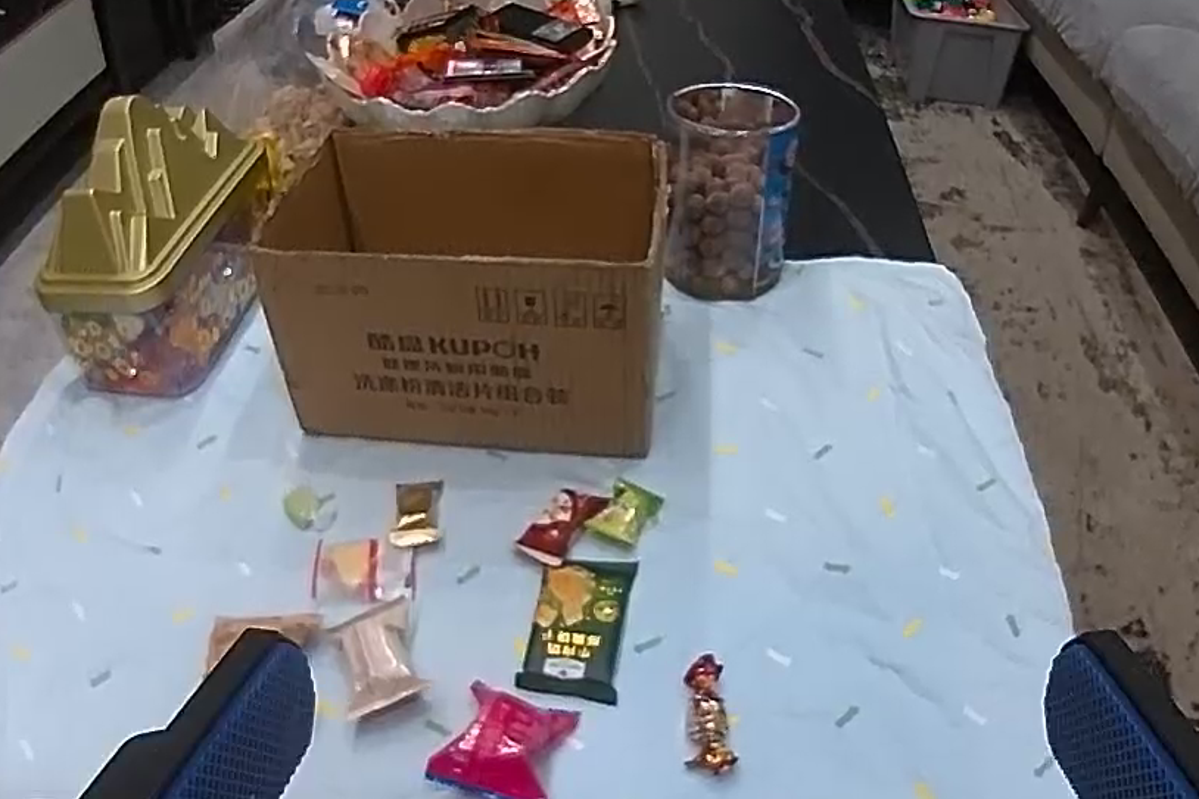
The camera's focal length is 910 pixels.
Query: Point to the twisted candy, then give the depth in metres.
Result: (709, 717), 0.419 m
Query: Give a pixel on a cardboard box, and its distance along the optical axis in metres.
Result: (470, 312), 0.490 m
